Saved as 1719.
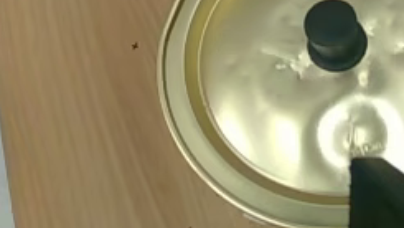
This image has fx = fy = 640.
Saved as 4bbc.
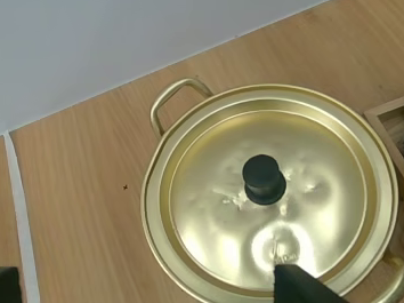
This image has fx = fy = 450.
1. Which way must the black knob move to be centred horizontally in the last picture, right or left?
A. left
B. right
A
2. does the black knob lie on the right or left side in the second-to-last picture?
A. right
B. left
A
